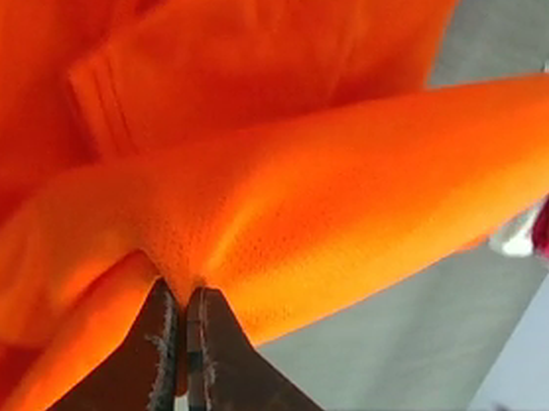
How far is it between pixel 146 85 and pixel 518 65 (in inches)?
11.95

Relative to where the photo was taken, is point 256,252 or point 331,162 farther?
point 331,162

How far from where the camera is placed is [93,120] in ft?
0.771

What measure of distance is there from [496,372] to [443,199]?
0.678m

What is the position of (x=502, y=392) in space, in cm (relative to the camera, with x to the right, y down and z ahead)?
(23.9, 19.7, 84.0)

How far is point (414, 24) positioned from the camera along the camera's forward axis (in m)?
0.342

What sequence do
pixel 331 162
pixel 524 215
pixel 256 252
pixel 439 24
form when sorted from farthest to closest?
pixel 524 215 > pixel 439 24 > pixel 331 162 > pixel 256 252

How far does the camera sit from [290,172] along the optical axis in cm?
19.0

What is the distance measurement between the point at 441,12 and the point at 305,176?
0.624ft

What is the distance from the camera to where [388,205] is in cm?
20.1

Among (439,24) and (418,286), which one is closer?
(439,24)

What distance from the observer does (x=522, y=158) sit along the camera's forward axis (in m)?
0.244

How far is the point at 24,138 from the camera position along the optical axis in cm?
22.6

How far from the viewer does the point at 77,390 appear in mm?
89

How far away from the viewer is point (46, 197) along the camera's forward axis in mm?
204

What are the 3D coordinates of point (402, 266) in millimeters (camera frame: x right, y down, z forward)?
(33, 16, 207)

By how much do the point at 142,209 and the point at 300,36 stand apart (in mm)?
145

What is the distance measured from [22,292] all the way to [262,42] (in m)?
0.125

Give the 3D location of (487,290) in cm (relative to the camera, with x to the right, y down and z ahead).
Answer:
(17.6, 7.0, 66.2)

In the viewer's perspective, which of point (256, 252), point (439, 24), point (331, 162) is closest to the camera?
point (256, 252)

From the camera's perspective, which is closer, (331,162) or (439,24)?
(331,162)

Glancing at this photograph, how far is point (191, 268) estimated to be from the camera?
149 millimetres
